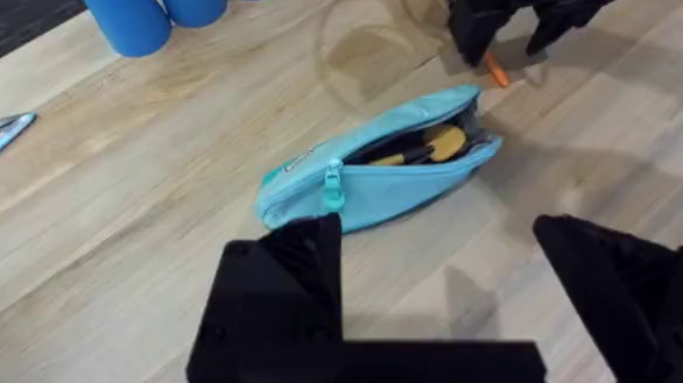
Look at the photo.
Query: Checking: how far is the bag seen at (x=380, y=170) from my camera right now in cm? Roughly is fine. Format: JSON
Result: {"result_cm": 37}
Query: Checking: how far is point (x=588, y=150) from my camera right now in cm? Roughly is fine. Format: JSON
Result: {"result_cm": 45}
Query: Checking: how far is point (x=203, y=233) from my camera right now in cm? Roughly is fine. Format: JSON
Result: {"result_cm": 42}
